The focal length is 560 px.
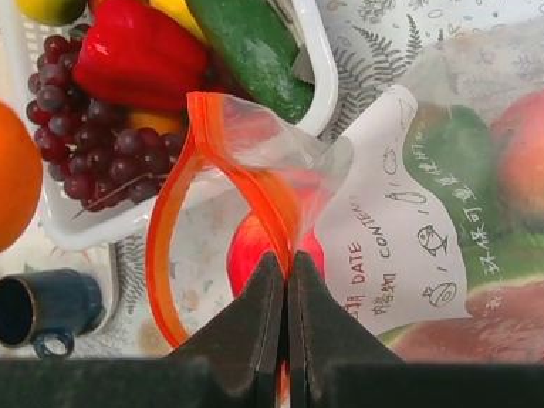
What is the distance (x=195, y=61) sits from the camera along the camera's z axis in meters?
0.409

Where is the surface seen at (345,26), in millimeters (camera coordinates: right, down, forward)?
(57, -137, 426)

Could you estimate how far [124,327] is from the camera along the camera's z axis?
53.5 cm

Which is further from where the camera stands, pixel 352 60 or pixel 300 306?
pixel 352 60

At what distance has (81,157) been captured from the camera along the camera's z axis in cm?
42.1

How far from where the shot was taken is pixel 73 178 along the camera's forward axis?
0.414m

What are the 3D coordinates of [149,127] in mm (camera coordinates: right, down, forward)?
(-94, -59, 432)

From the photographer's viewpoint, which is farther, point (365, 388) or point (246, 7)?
point (246, 7)

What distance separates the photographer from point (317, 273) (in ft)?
0.406

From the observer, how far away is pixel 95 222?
1.413 feet

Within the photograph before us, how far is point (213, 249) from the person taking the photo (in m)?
0.484

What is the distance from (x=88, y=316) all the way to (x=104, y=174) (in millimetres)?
177

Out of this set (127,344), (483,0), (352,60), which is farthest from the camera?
(127,344)

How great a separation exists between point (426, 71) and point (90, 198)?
26.1 centimetres

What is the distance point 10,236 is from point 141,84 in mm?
207

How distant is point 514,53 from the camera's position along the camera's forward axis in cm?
36.0

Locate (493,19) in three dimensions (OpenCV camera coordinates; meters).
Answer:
(0.151, -0.125, 0.370)

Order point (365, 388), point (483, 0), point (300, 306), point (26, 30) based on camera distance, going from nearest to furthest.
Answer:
point (365, 388) → point (300, 306) → point (483, 0) → point (26, 30)

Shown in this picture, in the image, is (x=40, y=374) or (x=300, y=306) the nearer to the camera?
(x=40, y=374)

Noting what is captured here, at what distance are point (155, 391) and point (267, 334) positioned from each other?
0.057 metres

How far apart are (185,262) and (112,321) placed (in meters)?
0.106

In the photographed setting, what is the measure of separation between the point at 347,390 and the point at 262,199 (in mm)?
106

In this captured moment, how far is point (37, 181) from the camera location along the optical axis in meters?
0.226
